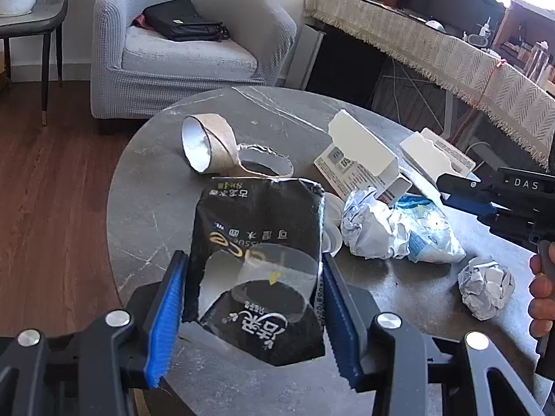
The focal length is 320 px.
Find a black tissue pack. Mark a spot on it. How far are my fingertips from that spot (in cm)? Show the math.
Where the fingertips would meet: pixel (251, 261), depth ≈ 13.1 cm
Black tissue pack: pixel (252, 301), depth ≈ 9.4 cm
Ahead = object depth - fingertip depth = 9.4 - 13.1 = -3.7 cm
Right of the fingertips ≈ 0.1 cm
Down from the fingertips ≈ 0.4 cm
Total distance = √(ahead² + right² + down²) = √((-3.7)² + 0.1² + 0.4²) = 3.7 cm
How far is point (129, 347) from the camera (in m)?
0.067
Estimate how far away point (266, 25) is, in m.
1.047
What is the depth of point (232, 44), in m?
1.178
